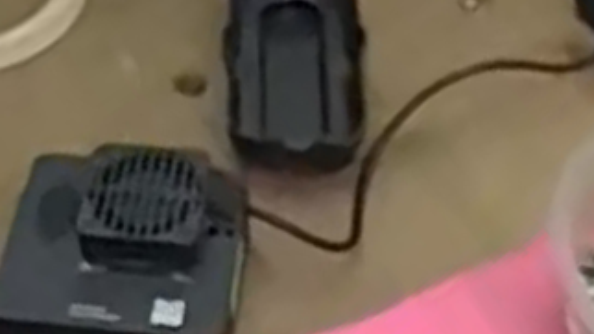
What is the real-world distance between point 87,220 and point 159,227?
2.4 centimetres

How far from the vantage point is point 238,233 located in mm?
473

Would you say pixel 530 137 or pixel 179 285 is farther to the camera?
pixel 530 137

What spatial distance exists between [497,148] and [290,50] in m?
0.09

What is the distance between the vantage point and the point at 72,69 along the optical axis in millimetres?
559

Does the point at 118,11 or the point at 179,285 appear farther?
the point at 118,11

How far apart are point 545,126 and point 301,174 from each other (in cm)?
9.7

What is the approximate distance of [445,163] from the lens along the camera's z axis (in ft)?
1.74

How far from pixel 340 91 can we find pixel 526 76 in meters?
0.07

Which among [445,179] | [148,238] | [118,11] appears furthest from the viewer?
[118,11]

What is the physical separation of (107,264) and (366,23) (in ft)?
0.51

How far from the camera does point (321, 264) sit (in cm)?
49.6

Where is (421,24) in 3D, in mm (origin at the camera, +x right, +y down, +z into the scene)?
(50, -57, 567)

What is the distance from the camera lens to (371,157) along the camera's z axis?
1.724ft

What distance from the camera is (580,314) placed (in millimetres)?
447

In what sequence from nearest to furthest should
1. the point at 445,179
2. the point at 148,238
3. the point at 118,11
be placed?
the point at 148,238 < the point at 445,179 < the point at 118,11

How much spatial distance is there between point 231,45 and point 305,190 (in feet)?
0.23

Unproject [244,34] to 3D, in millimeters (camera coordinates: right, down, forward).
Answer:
(-21, -53, 557)

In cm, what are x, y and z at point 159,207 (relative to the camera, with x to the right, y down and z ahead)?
(-4.5, 1.3, 45.8)

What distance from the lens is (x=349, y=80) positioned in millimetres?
541

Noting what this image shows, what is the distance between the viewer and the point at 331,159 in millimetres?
522

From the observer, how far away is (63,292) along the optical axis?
0.45 meters

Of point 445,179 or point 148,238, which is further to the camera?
point 445,179
